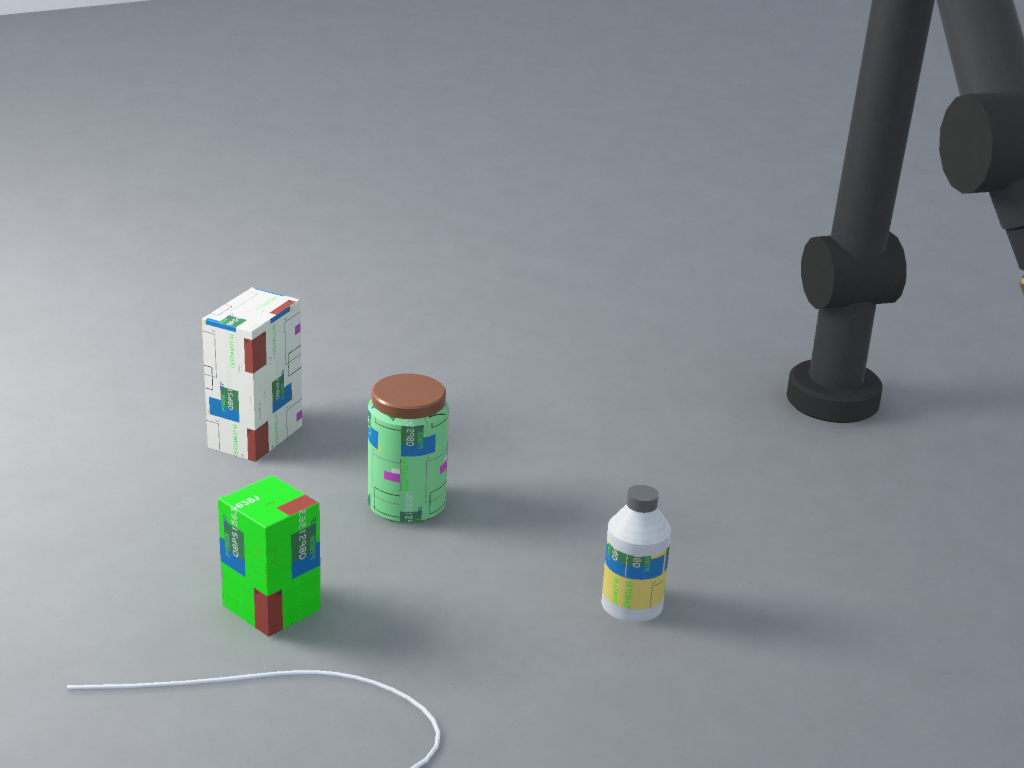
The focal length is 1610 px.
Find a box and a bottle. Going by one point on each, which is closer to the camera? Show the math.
Box: at (252, 373), depth ≈ 176.0 cm
Bottle: at (636, 558), depth ≈ 154.1 cm
Comparison: 154.1 < 176.0
Answer: bottle
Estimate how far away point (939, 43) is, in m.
3.55
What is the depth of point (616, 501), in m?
1.77
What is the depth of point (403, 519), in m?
1.71
